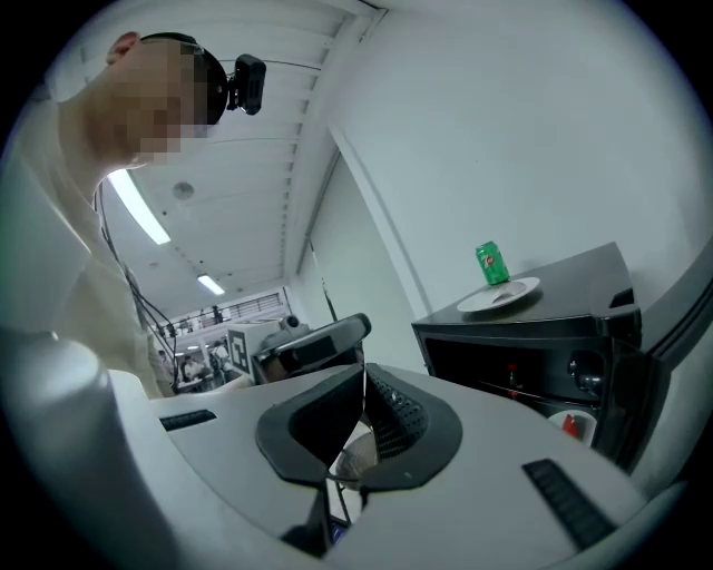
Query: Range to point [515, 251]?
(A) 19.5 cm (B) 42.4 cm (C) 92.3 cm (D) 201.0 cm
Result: B
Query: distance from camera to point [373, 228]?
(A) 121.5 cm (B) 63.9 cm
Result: A
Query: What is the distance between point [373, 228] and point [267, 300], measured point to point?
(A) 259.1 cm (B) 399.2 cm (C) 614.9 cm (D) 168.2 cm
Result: B
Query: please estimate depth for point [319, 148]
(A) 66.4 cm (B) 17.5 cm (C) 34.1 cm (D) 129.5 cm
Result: D
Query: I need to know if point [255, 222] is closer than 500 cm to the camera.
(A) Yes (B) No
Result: A
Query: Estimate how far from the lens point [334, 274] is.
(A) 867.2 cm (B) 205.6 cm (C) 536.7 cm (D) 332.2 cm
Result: B
